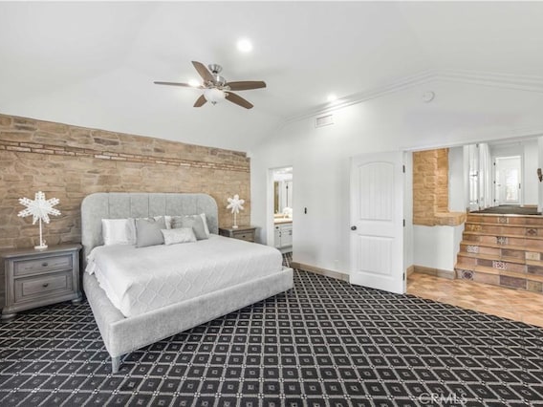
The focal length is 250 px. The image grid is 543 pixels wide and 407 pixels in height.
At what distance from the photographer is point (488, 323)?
2785 mm

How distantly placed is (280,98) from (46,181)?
148 inches

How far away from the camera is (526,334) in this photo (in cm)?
253

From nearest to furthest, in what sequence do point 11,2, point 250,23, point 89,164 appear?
point 11,2 → point 250,23 → point 89,164

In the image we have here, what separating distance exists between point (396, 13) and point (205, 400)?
12.1 ft

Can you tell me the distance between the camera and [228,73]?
349 centimetres

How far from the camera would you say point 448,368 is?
2.09 meters

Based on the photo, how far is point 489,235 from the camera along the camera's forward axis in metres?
4.54

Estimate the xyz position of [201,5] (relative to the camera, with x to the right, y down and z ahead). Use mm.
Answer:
(-645, -1847, 2406)

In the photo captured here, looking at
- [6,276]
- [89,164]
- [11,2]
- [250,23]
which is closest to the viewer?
[11,2]

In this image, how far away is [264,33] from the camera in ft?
9.03

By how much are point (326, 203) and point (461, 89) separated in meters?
2.55

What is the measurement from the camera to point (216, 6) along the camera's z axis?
2396mm

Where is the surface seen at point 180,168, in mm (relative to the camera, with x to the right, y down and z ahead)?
(-1812, -703, 5215)

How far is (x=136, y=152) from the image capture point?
4680 mm

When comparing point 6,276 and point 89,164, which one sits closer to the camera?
point 6,276

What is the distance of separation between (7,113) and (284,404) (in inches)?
188

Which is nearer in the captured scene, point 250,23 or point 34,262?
point 250,23

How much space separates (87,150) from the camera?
4.19m

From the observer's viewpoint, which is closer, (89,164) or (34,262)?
(34,262)

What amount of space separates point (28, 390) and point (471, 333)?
13.2ft

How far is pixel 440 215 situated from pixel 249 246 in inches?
140

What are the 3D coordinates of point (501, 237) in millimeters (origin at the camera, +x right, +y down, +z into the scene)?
(4199, 616, 4409)
